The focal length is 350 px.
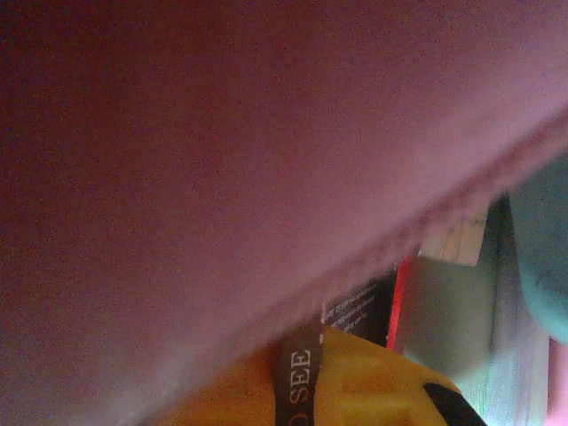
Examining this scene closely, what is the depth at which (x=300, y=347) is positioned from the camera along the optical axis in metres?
0.065

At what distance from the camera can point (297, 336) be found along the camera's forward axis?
0.065m

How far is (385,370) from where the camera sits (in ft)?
0.220

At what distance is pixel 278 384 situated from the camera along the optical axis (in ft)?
0.207

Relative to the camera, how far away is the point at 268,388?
6.2 cm

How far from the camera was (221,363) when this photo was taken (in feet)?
0.206

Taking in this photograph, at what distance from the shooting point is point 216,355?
6.2 centimetres

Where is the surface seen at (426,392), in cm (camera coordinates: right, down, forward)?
(2.4, 3.0, 5.9)

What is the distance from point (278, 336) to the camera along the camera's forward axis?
64mm

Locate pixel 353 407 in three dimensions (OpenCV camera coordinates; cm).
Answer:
(1.1, 3.1, 5.7)

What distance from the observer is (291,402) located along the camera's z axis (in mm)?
64
